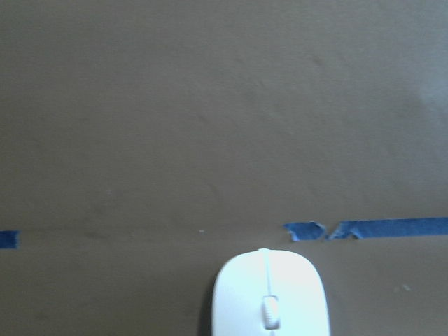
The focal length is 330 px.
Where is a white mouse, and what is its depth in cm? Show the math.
Position in the image: (268, 293)
Endpoints: (213, 292), (323, 292)
Apparent span = 323 - 213 = 110 px
Physical span ≈ 5.4 cm
Distance from the camera = focal length * physical span / apparent span = 330 * 5.4 / 110 = 16.2 cm
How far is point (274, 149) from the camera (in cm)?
17.5
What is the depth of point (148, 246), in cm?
17.6
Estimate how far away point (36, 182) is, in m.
0.173
